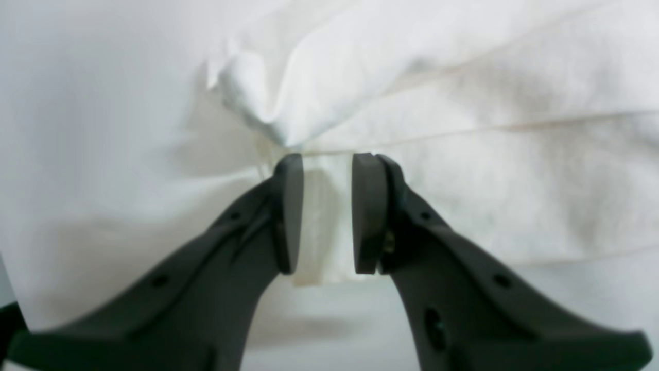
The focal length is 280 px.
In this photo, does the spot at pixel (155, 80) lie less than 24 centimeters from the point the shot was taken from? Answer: Yes
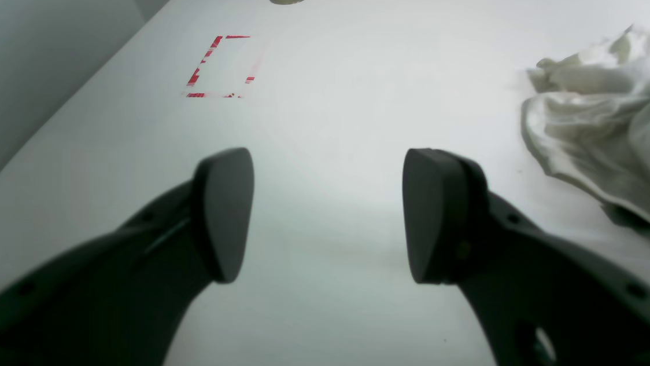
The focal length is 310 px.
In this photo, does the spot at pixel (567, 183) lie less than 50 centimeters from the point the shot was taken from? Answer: Yes
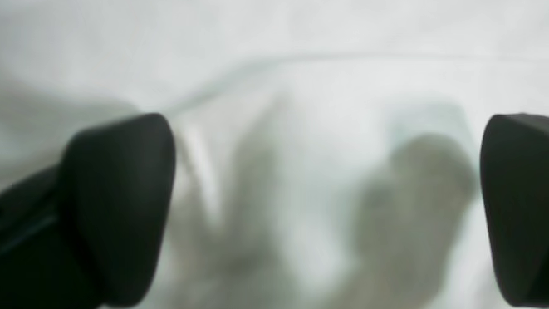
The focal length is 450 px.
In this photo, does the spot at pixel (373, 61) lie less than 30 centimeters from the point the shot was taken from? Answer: Yes
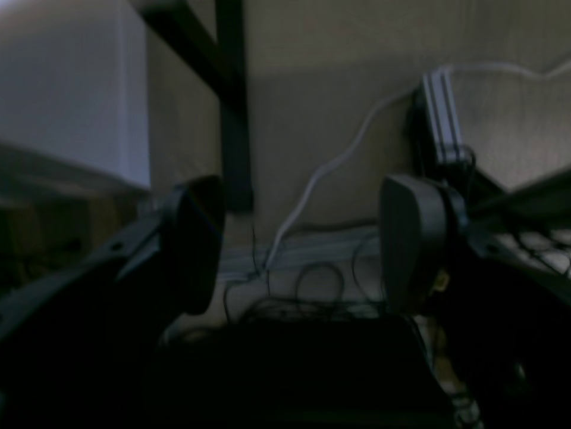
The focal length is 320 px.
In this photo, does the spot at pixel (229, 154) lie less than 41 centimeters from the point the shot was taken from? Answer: No
